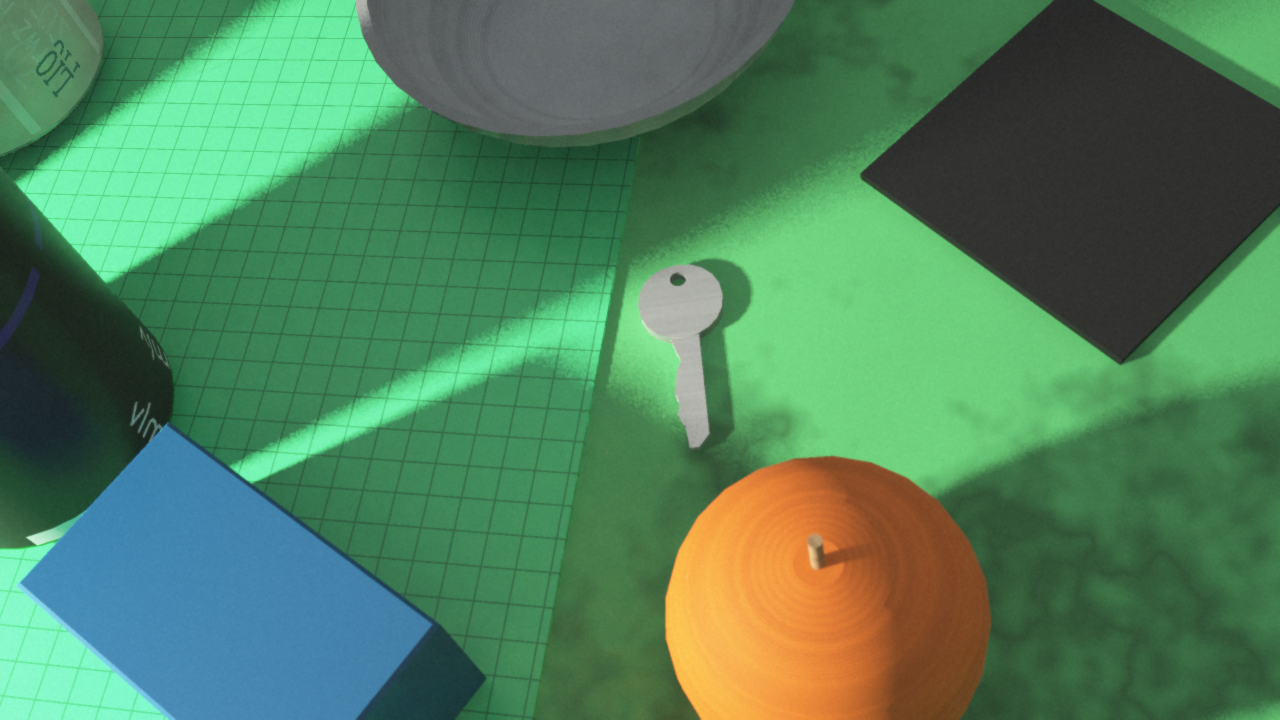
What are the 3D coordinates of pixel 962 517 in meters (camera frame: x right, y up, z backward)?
(0.069, -0.034, -0.306)

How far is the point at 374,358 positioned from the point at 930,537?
0.154 meters

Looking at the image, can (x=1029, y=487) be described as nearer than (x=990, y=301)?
Yes

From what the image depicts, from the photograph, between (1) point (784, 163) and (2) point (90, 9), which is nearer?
(1) point (784, 163)

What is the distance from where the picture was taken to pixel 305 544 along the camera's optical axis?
0.932 ft

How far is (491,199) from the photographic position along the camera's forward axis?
0.366m

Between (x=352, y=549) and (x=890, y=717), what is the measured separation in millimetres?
135

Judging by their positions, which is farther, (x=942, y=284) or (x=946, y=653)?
(x=942, y=284)

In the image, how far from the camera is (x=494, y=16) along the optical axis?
0.391 metres

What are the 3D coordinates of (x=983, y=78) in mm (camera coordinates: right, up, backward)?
(86, 71, -358)

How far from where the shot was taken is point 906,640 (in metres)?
0.243

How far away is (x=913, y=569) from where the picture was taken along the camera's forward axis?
0.247 meters

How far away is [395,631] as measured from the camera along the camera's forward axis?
0.272m

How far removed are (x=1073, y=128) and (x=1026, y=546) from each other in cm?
10.9

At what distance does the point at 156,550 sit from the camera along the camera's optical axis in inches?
11.37

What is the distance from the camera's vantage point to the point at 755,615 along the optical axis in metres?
0.246

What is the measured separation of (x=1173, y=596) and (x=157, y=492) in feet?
0.688
